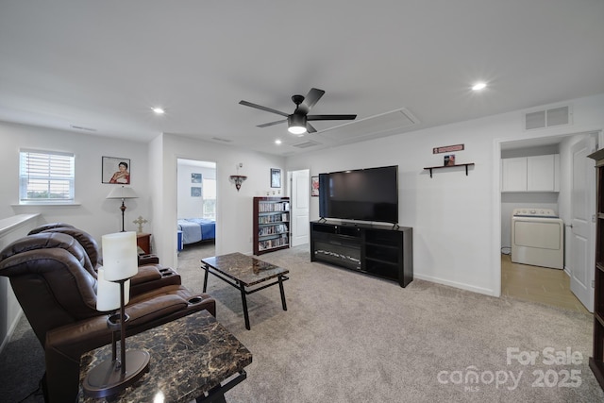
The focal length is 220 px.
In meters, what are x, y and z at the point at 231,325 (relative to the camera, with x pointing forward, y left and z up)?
(2.35, 0.74, -1.30)

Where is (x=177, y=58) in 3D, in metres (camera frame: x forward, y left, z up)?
(1.85, 1.03, 1.18)

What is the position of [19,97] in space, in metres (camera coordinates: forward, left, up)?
(2.56, 3.24, 1.19)

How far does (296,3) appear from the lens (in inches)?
52.0

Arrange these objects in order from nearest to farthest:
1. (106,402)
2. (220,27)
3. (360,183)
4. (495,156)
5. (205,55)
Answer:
(106,402) → (220,27) → (205,55) → (495,156) → (360,183)

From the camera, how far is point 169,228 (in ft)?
13.1

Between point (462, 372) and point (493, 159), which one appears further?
point (493, 159)

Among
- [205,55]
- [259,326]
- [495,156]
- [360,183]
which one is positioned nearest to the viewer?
[205,55]

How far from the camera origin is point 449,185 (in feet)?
11.0

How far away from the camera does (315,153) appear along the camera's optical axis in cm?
521

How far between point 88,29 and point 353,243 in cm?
393

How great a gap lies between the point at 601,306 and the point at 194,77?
3898mm

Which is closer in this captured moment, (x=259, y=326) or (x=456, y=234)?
(x=259, y=326)

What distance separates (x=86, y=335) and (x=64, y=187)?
4.11 meters

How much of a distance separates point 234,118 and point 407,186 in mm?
2957

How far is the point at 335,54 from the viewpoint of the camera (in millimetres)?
1775

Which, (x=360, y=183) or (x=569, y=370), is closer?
(x=569, y=370)

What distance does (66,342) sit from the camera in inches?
47.4

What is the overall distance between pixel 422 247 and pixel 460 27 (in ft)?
9.89

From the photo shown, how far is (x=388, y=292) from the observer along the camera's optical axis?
10.4ft

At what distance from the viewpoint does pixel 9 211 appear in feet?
11.2

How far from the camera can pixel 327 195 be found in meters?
4.52

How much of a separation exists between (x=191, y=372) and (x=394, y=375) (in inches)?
60.0
